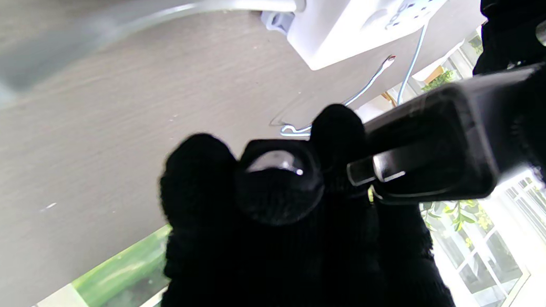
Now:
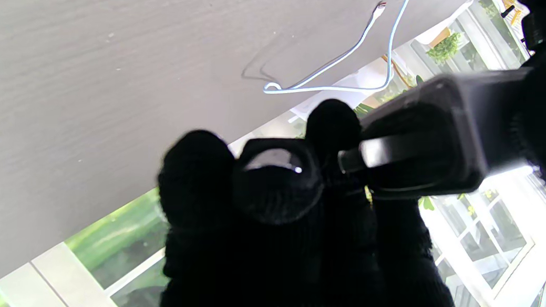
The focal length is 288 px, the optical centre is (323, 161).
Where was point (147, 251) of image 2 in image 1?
[152, 288]
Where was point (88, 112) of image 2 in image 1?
[132, 175]
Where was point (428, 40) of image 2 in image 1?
[423, 77]
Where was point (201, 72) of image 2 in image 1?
[232, 130]
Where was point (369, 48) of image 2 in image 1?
[372, 89]
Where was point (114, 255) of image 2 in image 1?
[118, 293]
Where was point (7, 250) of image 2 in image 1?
[21, 296]
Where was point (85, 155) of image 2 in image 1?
[117, 208]
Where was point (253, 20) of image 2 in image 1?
[285, 87]
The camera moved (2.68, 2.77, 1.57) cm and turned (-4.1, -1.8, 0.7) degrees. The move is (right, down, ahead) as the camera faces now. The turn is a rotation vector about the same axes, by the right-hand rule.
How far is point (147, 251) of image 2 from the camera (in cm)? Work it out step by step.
In image 1: (152, 288)
Lens distortion: small
Without the rotation = (152, 288) rotated by (4.1, 1.8, -0.7) degrees = (170, 264)
Disparity in x = 170 - 147 = 23 px
Pixels from centre = 170 - 323 = -153 px
Depth = (focal length × move right - pixels from centre × move ahead) / disparity = (288 × 2.68 - (-153) × 1.57) / 23 = (771.84 - (-240.21)) / 23 = 1012.05 / 23 = 44.0 cm
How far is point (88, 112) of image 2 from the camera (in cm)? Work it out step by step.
In image 1: (132, 175)
Lens distortion: small
Without the rotation = (132, 175) rotated by (4.1, 1.8, -0.7) degrees = (145, 157)
Disparity in x = 145 - 88 = 57 px
Pixels from centre = 145 - 323 = -178 px
Depth = (focal length × move right - pixels from centre × move ahead) / disparity = (288 × 2.68 - (-178) × 1.57) / 57 = (771.84 - (-279.46)) / 57 = 1051.3 / 57 = 18.4 cm
